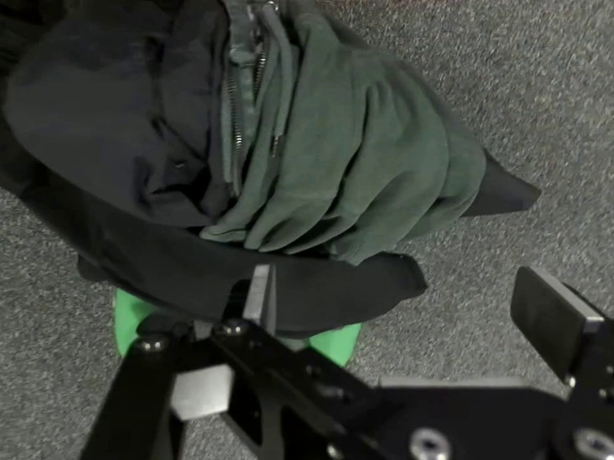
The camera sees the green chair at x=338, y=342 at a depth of 81.3 centimeters.
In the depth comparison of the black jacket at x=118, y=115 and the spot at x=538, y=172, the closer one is the black jacket at x=118, y=115.
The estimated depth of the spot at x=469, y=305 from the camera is 141.0 centimeters.
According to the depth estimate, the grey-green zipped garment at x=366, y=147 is 37.5 centimeters from the camera.
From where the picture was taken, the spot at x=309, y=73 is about 35.2 centimeters away.
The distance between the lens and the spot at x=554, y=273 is 142.6 centimeters.
